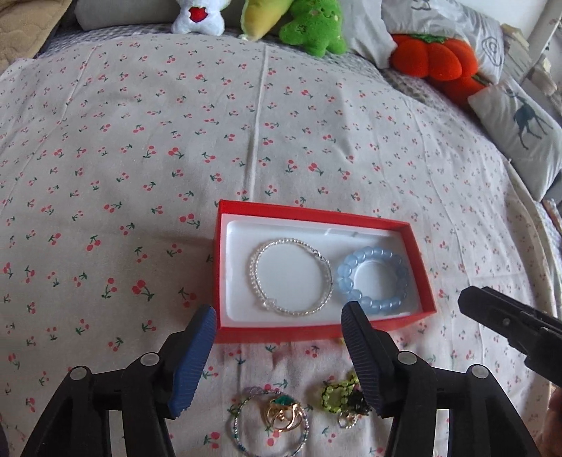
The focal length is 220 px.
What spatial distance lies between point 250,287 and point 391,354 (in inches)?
5.20

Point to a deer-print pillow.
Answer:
(523, 123)

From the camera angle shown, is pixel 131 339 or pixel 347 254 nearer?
pixel 131 339

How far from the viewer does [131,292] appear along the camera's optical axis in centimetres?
18.7

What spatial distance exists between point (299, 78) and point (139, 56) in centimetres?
28.8

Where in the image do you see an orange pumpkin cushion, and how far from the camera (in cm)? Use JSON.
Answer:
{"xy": [432, 62], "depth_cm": 53.4}

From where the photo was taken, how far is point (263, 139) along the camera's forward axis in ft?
1.040

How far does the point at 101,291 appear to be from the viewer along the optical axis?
0.584 ft

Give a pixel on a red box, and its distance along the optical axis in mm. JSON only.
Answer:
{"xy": [318, 329], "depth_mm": 173}

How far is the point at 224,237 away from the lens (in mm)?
200

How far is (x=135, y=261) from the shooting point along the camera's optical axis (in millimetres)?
202

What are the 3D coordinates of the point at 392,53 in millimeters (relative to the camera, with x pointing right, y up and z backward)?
(337, 555, -579)

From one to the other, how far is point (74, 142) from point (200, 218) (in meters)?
0.223

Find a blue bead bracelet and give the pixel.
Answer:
(374, 278)

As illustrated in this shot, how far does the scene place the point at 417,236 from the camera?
319 mm

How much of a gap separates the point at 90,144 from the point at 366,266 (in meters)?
0.354

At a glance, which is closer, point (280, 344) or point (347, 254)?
point (280, 344)

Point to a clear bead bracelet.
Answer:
(292, 278)

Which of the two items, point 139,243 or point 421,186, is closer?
point 139,243

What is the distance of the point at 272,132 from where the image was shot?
328mm

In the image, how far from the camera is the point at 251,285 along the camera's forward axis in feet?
0.634

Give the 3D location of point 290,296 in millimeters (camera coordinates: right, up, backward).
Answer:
(7, -46, -196)
